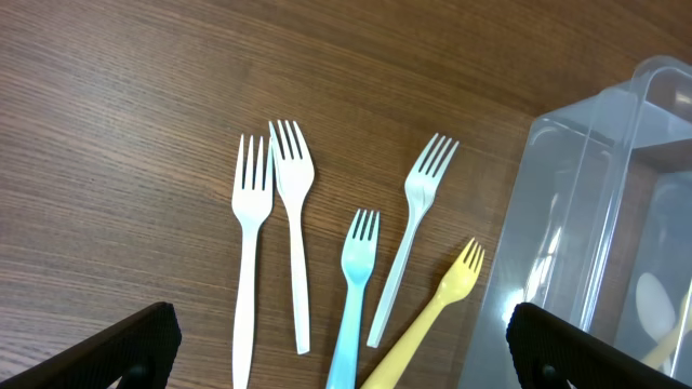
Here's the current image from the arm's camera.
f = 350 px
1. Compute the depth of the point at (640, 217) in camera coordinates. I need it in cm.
Maybe 32.8 centimeters.
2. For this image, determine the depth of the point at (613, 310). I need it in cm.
Roughly 31.9 centimeters from the viewpoint.
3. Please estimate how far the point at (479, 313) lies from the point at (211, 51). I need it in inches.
Around 11.3 inches, point to point.
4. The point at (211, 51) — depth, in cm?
I'd estimate 24.1 centimeters.
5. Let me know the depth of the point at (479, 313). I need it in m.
Estimated at 0.286 meters.
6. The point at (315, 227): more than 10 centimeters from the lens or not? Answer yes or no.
Yes
